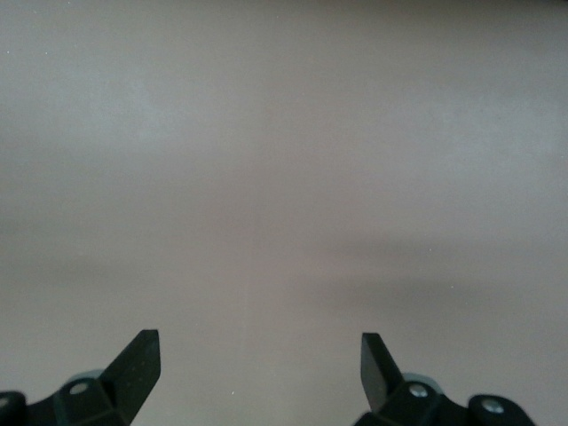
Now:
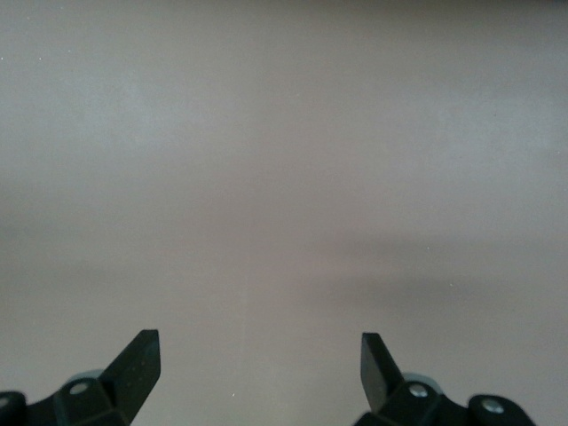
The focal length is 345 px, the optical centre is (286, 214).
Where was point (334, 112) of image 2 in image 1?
[339, 112]
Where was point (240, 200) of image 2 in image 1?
[243, 198]
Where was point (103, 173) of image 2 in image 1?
[107, 169]
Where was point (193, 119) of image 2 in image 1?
[199, 116]
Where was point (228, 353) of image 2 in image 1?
[229, 351]
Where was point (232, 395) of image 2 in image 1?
[232, 393]
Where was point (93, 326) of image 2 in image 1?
[94, 321]
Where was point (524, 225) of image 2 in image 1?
[526, 229]
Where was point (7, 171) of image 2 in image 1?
[11, 165]
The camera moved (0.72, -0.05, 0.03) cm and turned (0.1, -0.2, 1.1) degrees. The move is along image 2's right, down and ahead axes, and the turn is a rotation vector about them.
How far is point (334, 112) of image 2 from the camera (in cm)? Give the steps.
In image 1: (339, 112)
Lens distortion: small
Corrected for the turn = (339, 112) rotated by (-0.1, 0.2, -1.1) degrees = (338, 112)
Parallax in x = 338 - 334 = 4 px, too small to triangulate
Estimated depth ≈ 53.9 cm
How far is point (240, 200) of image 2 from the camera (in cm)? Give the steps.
In image 1: (243, 198)
Lens distortion: small
Corrected for the turn = (243, 198) rotated by (-0.1, 0.2, -1.1) degrees = (244, 199)
Parallax in x = 244 - 240 = 4 px, too small to triangulate
Estimated depth ≈ 55.5 cm
